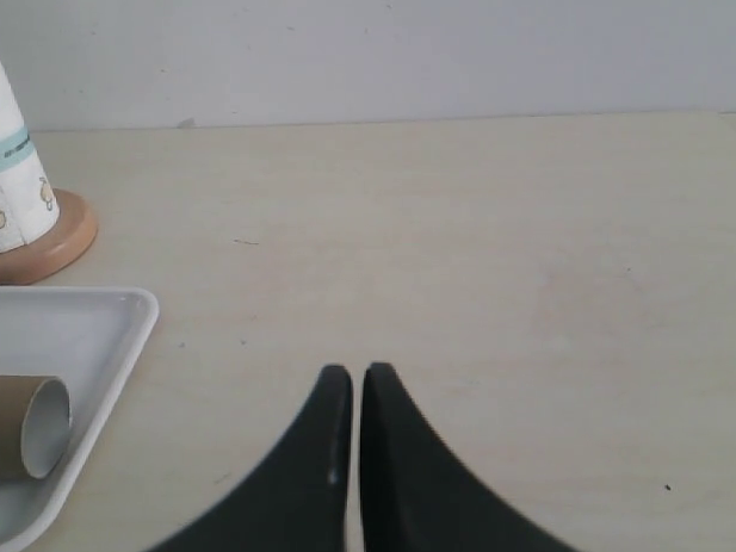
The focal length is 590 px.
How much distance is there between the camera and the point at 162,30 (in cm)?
61.0

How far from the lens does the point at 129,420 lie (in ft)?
1.11

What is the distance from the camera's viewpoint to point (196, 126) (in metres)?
0.68

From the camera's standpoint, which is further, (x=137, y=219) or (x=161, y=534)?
(x=137, y=219)

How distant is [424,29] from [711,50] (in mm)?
298

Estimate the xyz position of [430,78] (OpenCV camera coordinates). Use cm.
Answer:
(6.8, -21.6, 63.3)

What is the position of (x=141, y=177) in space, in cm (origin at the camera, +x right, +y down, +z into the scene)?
(-22.6, -9.9, 58.3)

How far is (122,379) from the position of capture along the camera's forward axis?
0.35 m

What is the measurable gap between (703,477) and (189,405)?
0.27 m

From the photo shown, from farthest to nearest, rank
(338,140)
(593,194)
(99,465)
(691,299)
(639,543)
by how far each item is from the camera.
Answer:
1. (338,140)
2. (593,194)
3. (691,299)
4. (99,465)
5. (639,543)

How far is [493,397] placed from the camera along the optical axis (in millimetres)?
340

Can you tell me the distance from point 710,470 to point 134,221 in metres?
0.46

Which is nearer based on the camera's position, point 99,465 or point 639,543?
point 639,543

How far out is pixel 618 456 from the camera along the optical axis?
30.7 centimetres

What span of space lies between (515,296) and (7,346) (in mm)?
342

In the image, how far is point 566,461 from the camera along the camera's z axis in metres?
0.30

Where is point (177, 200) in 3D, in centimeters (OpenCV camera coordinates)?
(-17.7, -7.0, 54.1)

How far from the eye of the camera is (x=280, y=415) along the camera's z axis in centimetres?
33.6

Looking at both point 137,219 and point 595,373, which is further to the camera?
point 137,219

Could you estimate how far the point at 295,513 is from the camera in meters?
0.07

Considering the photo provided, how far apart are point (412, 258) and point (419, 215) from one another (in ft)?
0.21

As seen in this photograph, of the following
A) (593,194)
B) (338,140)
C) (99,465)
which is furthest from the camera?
(338,140)

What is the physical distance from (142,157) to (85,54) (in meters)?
0.13
